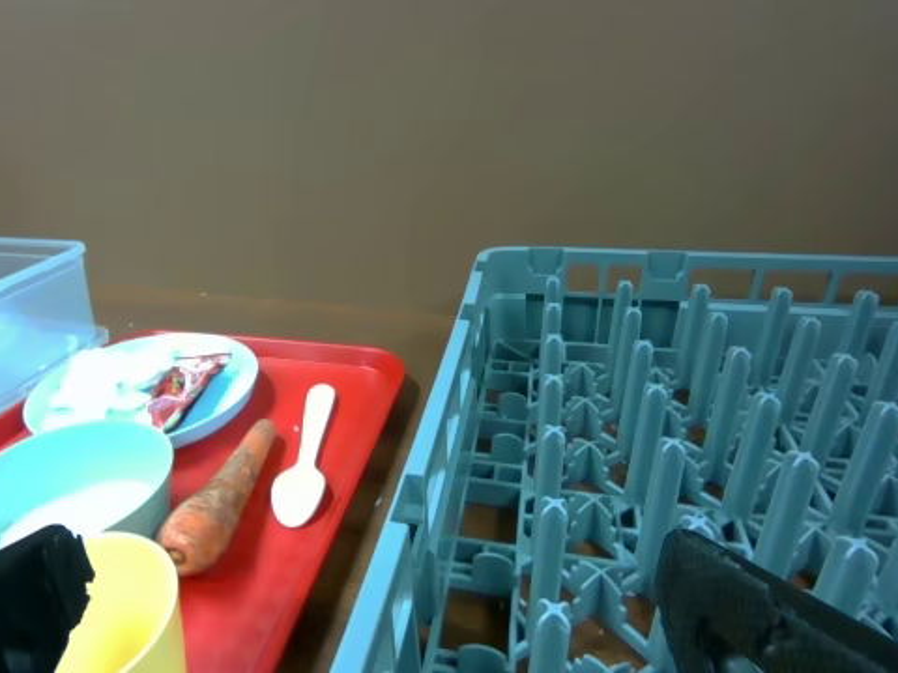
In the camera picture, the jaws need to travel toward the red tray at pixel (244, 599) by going down.
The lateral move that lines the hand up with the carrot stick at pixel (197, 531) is 9 cm to the left.
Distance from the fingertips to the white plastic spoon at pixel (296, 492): 30 cm.
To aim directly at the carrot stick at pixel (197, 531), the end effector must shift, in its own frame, down.
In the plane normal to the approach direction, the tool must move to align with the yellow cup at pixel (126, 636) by 10 cm to the left and 15 cm down.
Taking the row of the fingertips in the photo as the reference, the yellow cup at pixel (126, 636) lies below it.
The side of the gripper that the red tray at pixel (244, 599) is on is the left.
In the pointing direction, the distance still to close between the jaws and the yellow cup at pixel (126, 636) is 11 cm.
